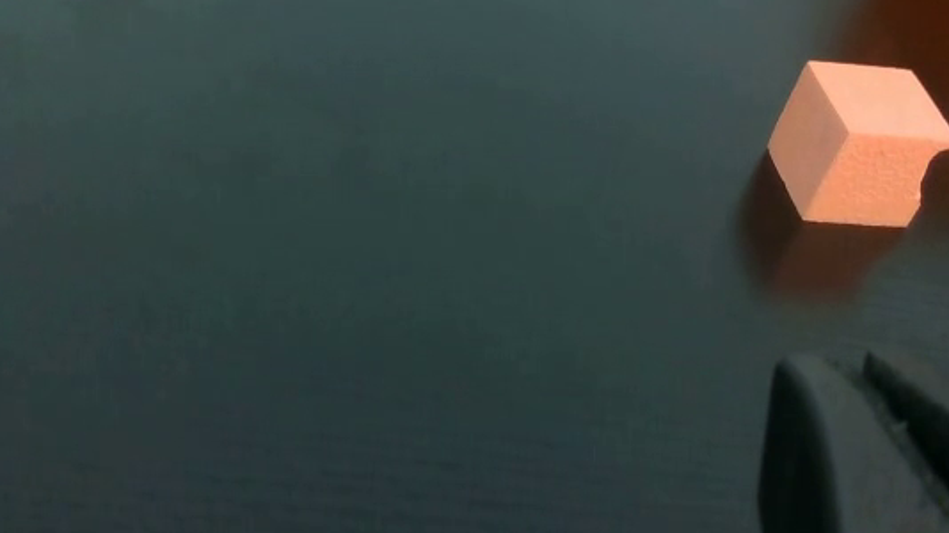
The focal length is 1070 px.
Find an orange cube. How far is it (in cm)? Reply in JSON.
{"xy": [861, 146], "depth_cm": 32.2}
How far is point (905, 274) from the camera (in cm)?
32.5
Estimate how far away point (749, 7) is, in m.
0.439
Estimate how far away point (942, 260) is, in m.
0.333
